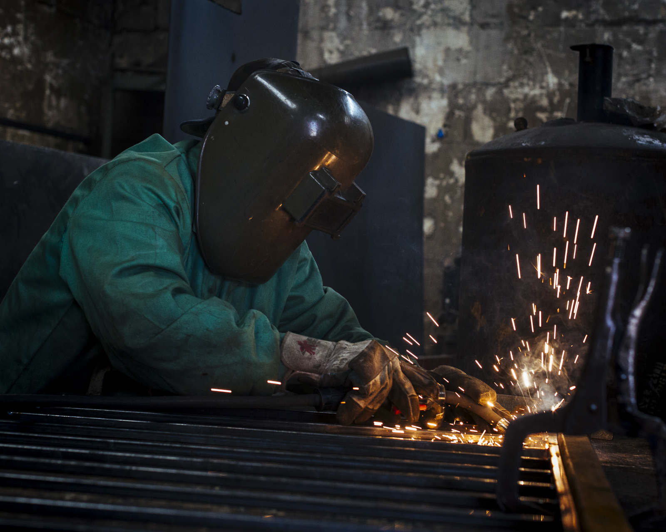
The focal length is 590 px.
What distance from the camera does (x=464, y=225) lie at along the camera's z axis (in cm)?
278

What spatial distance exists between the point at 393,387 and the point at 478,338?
123 centimetres

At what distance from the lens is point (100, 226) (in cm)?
151

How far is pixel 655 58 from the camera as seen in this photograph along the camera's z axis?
15.2 feet

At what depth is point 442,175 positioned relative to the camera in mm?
4953

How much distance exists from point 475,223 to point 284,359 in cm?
143

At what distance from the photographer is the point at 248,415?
152 cm

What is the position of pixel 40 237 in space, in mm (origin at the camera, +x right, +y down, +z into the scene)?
(-1421, -139, 2889)

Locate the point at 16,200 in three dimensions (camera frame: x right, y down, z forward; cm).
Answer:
(-149, -31, 279)

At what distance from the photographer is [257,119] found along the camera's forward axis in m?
1.58

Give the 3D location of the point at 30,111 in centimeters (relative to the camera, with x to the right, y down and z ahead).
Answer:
(-266, -136, 522)

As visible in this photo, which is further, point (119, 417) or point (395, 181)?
point (395, 181)

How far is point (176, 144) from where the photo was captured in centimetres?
186

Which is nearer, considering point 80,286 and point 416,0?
point 80,286

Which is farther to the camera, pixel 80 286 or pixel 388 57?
pixel 388 57

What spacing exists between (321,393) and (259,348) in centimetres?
20

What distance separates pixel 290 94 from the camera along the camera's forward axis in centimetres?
158

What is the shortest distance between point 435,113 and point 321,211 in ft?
11.9

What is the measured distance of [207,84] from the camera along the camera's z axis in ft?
8.73

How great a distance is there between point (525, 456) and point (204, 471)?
601 millimetres

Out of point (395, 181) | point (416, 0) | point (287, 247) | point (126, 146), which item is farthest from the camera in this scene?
point (126, 146)

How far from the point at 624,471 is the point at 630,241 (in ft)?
4.58

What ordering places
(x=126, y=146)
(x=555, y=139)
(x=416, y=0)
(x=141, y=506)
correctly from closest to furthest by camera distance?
(x=141, y=506), (x=555, y=139), (x=416, y=0), (x=126, y=146)
